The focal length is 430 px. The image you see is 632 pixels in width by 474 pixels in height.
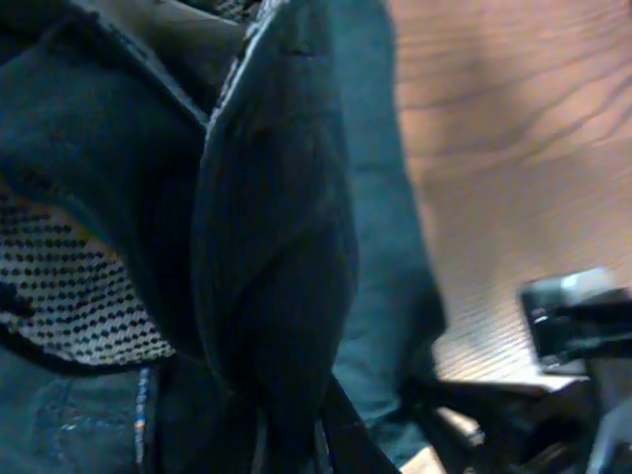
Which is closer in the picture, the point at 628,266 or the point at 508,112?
the point at 508,112

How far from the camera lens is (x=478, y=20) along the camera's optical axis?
0.275m

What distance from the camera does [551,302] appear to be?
6.81 inches

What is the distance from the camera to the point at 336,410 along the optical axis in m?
0.072

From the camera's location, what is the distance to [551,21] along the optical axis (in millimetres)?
306

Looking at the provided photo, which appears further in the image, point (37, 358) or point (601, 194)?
point (601, 194)

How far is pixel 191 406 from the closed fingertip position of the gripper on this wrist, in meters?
0.131

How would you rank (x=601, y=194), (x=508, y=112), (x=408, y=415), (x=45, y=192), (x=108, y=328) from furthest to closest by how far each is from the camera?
(x=601, y=194)
(x=508, y=112)
(x=408, y=415)
(x=108, y=328)
(x=45, y=192)

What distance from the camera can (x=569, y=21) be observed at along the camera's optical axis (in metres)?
0.314

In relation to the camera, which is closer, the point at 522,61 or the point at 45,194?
the point at 45,194

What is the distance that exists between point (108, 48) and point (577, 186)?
33.4 centimetres

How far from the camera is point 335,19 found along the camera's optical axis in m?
0.220

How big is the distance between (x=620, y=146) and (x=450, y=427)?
0.276 metres

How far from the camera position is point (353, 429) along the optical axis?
66 mm

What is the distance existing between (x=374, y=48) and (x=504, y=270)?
0.592 ft

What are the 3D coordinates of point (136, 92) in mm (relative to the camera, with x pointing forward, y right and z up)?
(168, -73, 58)

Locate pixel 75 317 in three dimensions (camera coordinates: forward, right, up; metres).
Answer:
(0.170, -0.099, -0.033)

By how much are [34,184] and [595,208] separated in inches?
15.12

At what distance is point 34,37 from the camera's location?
0.158 m

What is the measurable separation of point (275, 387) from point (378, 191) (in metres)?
0.179

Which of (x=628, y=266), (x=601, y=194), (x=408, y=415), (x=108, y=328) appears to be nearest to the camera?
(x=108, y=328)

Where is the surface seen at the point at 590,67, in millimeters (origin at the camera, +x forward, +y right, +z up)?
(331, 205, 127)

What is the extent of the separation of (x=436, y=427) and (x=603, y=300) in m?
0.113

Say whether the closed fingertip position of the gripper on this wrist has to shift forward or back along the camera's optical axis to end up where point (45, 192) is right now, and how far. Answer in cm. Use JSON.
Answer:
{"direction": "forward", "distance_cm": 6.0}

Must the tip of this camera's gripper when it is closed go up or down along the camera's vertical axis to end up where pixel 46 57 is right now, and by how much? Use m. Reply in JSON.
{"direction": "up", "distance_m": 0.103}

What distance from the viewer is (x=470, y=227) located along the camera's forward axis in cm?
29.1

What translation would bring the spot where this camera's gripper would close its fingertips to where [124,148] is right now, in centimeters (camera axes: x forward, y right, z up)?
(6.8, -6.8, 6.9)
